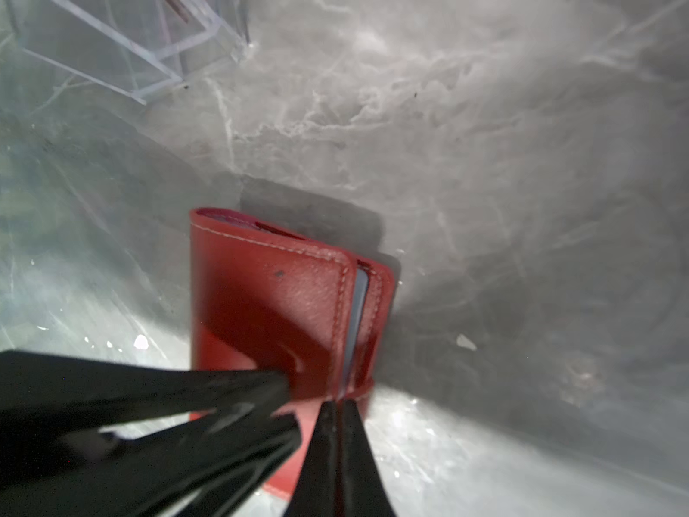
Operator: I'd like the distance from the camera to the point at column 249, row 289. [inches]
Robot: 3.9 inches.
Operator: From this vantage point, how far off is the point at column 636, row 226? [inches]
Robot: 2.8 inches.
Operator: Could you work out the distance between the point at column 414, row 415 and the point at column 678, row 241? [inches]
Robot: 3.4 inches.
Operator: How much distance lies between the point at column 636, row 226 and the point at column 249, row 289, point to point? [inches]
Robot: 4.2 inches.
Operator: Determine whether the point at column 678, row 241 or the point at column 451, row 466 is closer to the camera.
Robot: The point at column 678, row 241.
